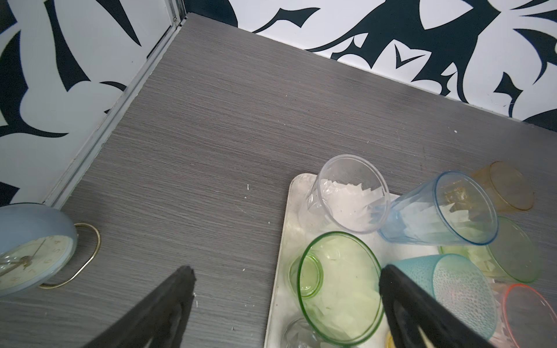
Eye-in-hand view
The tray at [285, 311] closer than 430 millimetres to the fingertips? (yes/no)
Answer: Yes
